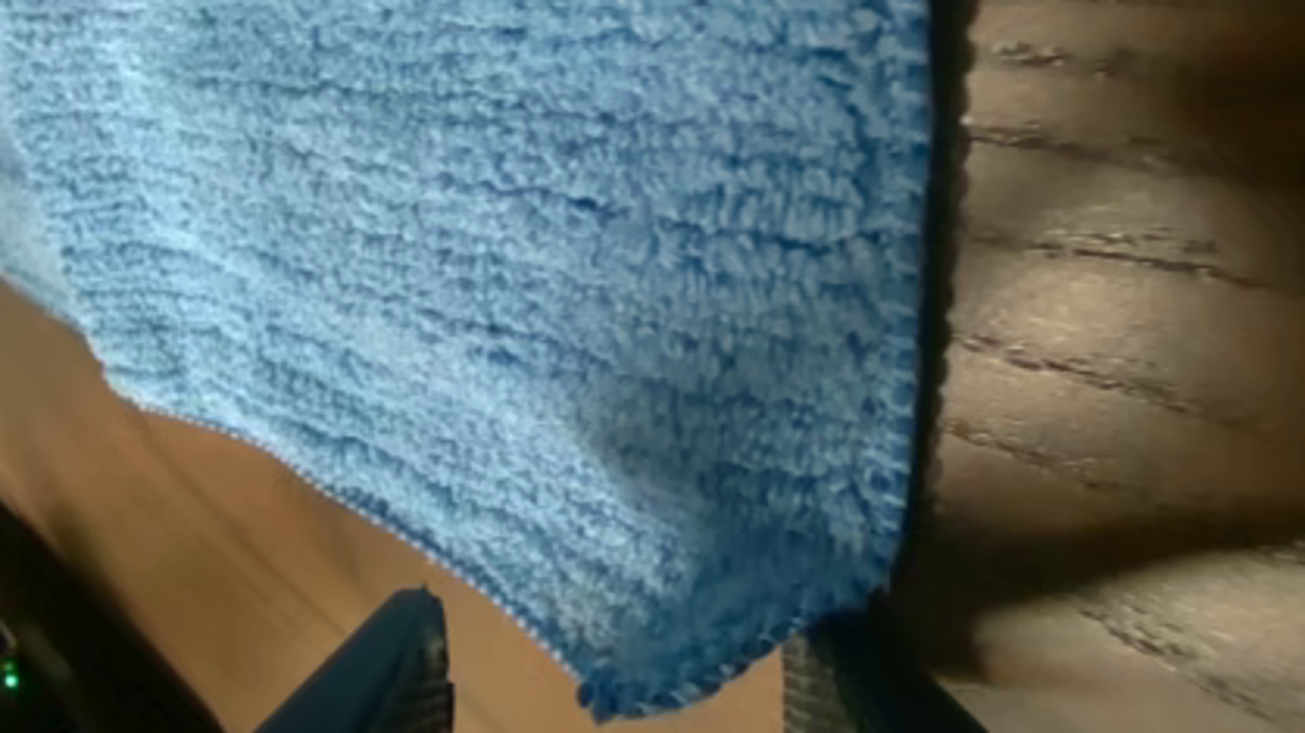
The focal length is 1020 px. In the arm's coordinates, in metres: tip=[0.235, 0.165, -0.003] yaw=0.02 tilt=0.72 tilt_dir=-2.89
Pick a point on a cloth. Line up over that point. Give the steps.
Cloth: at (373, 48)
Spot straight below the gripper: (654, 616)
Offset right in the image ≈ -0.040 m
Offset up in the image ≈ 0.047 m
Image right, in the arm's axes = (cos(yaw), sin(yaw)) = (cos(0.02), sin(0.02)) = (1.000, 0.020)
Image up, in the arm's axes = (-sin(yaw), cos(yaw)) = (-0.020, 1.000)
Move = offset right × image right + offset up × image up = -0.040 × (1.000, 0.020) + 0.047 × (-0.020, 1.000) = (-0.041, 0.046) m
New position = tip + move = (0.235, 0.165) + (-0.041, 0.046) = (0.194, 0.211) m
Length of the move = √((-0.041)² + 0.046²) = 0.062 m
Lined up already (within 0.02 m)? 0.062 ≥ 0.02, so no
